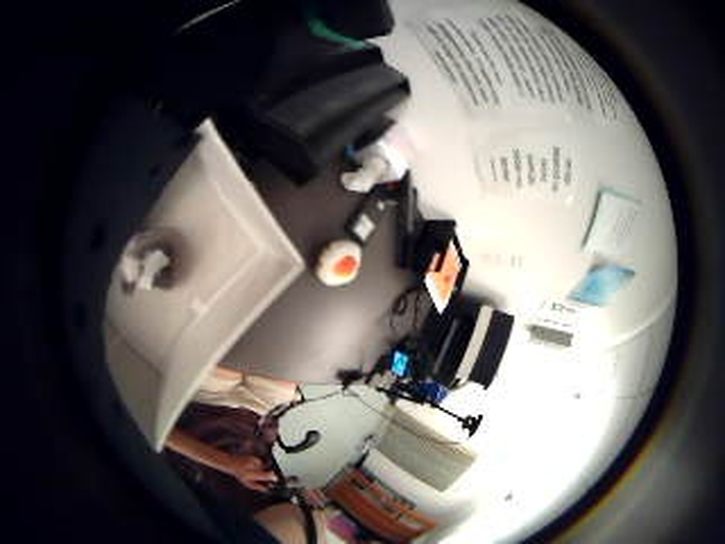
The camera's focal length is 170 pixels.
- By what amount is the spot at pixel (424,239) deeper than the spot at pixel (325,225) in centimetres? Return JSON.
- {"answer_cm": 20.1}
- Which sits closer to the camera, the spot at pixel (356,232) or the spot at pixel (458,218), in this frame? Return JSON.
- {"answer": "spot at pixel (356,232)"}
- Depth to the spot at pixel (223,243), please. Use centimetres. Return JSON.
- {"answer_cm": 25.2}
- The spot at pixel (404,293) or the spot at pixel (266,370): which one is farther away from the camera? Return JSON.
- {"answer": "spot at pixel (404,293)"}
- What is the Euclidean distance between the spot at pixel (325,225) and the spot at pixel (223,243) in centimetres? Return JSON.
- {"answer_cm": 23.4}
